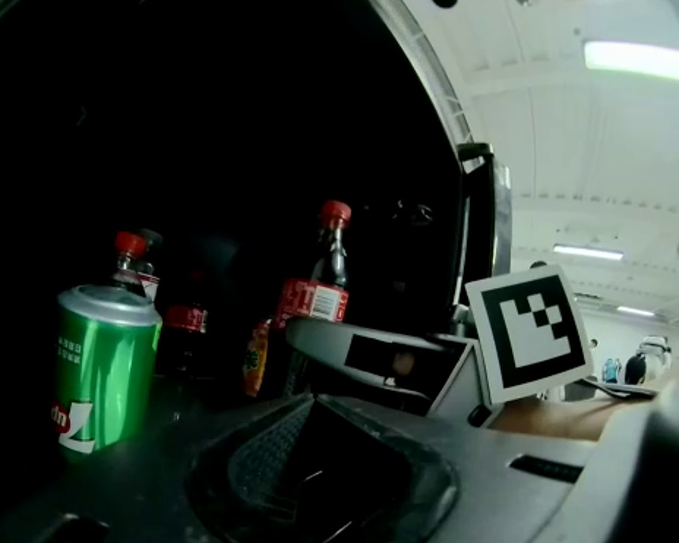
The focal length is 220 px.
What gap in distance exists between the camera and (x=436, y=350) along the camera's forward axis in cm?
11.9

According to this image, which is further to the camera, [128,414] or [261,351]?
[261,351]

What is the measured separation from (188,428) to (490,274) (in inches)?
10.68

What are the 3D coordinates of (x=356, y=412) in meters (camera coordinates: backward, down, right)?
(-0.085, 0.060, 0.009)

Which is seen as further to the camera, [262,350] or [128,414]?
[262,350]

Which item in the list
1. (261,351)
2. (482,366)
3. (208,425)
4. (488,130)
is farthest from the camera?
(488,130)

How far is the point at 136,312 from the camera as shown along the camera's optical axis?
0.08m

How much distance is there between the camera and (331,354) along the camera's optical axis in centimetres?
13.1

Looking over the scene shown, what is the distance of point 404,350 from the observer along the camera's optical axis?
0.415 ft

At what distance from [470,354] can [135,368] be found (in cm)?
18.4

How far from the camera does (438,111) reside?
18.3 centimetres

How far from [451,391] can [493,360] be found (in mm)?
29

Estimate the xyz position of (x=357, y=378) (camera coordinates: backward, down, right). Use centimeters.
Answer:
(-12.5, 6.4, 1.2)

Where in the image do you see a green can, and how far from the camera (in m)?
(106, 366), 0.068 m

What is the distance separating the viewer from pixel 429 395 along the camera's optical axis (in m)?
0.12

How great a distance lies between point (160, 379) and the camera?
0.689ft

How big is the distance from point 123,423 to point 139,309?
0.07m

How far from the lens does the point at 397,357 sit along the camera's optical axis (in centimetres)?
12.7
